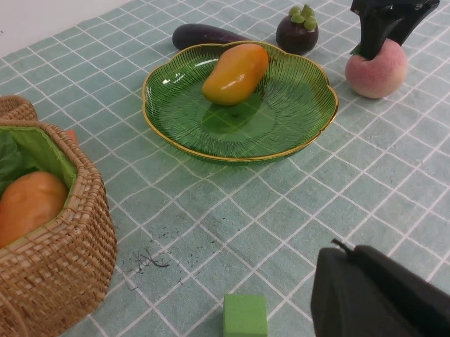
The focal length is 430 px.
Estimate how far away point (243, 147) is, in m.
0.507
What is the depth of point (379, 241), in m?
0.417
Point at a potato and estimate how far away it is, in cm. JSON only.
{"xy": [32, 201], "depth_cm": 35.5}
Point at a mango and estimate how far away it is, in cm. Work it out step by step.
Position in the image: (237, 74)
Endpoints: (218, 104), (255, 44)
Span in pixels = sqrt((255 - 218)^2 + (104 - 44)^2) = 70 px
Actual span: about 9.4 cm
Depth = focal length * actual span / span in pixels = 430 * 9.4 / 70 = 57.7 cm
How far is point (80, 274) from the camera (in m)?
0.333
